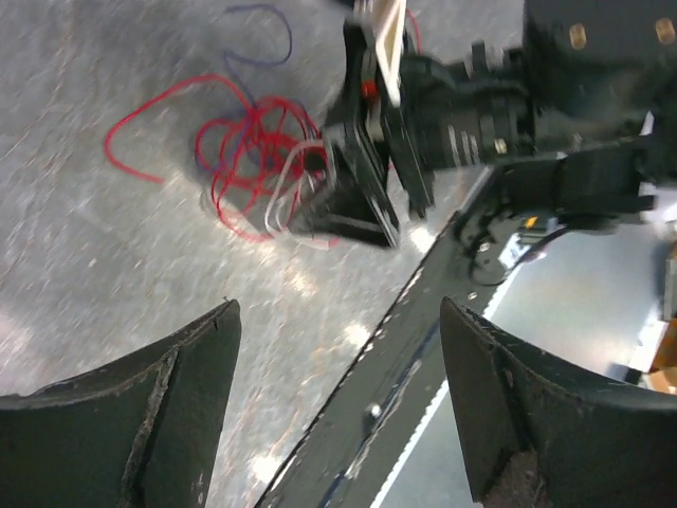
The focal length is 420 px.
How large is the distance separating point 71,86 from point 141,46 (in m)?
0.05

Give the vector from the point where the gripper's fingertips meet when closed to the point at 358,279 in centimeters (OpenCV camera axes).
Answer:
(1.4, 0.3, 22.3)

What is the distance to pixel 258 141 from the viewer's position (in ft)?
1.01

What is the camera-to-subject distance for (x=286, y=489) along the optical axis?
35.1 centimetres

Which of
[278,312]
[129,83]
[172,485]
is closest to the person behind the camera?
[172,485]

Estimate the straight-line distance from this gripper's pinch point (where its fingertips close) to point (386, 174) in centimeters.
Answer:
9.7

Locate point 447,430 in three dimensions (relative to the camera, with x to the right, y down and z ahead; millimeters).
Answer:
(115, 196, 461)

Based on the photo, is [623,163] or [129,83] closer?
[129,83]

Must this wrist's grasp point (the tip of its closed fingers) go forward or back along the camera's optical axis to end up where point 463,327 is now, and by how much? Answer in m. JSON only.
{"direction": "back", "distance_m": 0.030}

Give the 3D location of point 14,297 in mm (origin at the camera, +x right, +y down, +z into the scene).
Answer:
(-190, 25, 236)

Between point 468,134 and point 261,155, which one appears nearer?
point 468,134

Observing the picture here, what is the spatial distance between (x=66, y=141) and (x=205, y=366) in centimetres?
20.7

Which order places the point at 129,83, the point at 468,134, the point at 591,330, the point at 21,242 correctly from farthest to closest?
1. the point at 591,330
2. the point at 129,83
3. the point at 21,242
4. the point at 468,134

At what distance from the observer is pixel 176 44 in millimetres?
269

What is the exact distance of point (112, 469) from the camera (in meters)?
0.07

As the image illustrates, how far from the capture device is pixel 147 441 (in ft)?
0.26

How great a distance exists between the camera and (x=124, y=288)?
267mm

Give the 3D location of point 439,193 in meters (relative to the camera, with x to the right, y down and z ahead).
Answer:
(0.095, -0.062, 0.418)

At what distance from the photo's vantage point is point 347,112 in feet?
0.62

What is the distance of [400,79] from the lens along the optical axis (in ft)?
0.69

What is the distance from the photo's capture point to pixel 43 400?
0.06 meters

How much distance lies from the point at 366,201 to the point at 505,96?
0.272ft

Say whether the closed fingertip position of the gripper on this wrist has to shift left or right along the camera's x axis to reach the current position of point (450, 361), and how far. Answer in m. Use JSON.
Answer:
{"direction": "right", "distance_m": 0.036}

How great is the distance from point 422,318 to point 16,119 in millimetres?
353

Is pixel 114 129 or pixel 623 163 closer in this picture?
pixel 114 129

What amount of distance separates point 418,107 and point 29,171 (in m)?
0.22

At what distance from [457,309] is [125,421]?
0.314 feet
